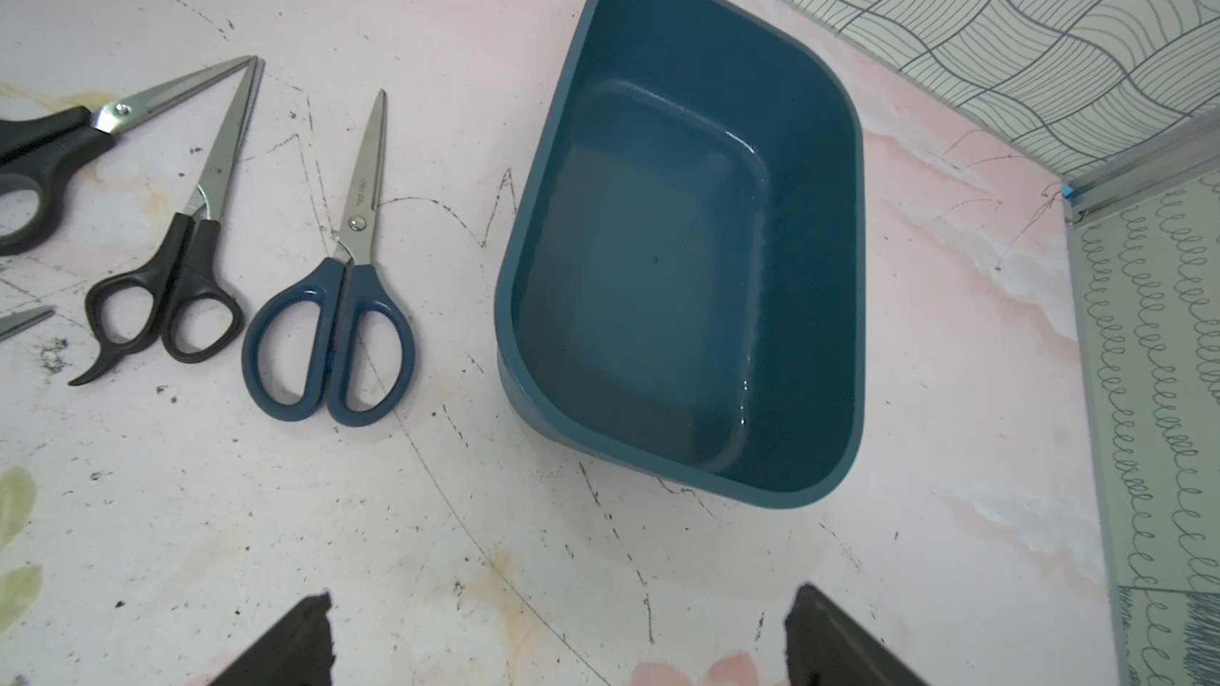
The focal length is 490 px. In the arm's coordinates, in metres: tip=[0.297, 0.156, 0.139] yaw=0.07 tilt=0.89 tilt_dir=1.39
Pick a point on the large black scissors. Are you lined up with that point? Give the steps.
Large black scissors: pixel (31, 157)
Spot straight below the gripper: (469, 583)
Gap right in the image ≈ -0.193 m
Gap up in the image ≈ 0.149 m
Image right, in the arm's axes = (cos(yaw), sin(yaw)) = (cos(0.07), sin(0.07)) = (0.998, 0.070)
Image up, in the arm's axes = (-sin(yaw), cos(yaw)) = (-0.070, 0.998)
Move = gap right × image right + gap up × image up = -0.193 × (0.998, 0.070) + 0.149 × (-0.070, 0.998) = (-0.203, 0.135) m
Goal = tip + move = (0.297, 0.156) + (-0.203, 0.135) = (0.094, 0.291) m
Length of the move = √((-0.203)² + 0.135²) = 0.244 m
Lined up (within 0.02 m)? 0.244 ≥ 0.02, so no
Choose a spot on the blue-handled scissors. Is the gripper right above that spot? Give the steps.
Blue-handled scissors: pixel (342, 286)
Spot straight below the gripper: (469, 583)
Gap right in the image ≈ -0.068 m
Gap up in the image ≈ 0.116 m
Image right, in the arm's axes = (cos(yaw), sin(yaw)) = (cos(0.07), sin(0.07)) = (0.998, 0.070)
Image up, in the arm's axes = (-sin(yaw), cos(yaw)) = (-0.070, 0.998)
Move = gap right × image right + gap up × image up = -0.068 × (0.998, 0.070) + 0.116 × (-0.070, 0.998) = (-0.076, 0.111) m
Goal = tip + move = (0.297, 0.156) + (-0.076, 0.111) = (0.221, 0.267) m
Length of the move = √((-0.076)² + 0.111²) = 0.135 m
Lined up (within 0.02 m)? 0.135 ≥ 0.02, so no
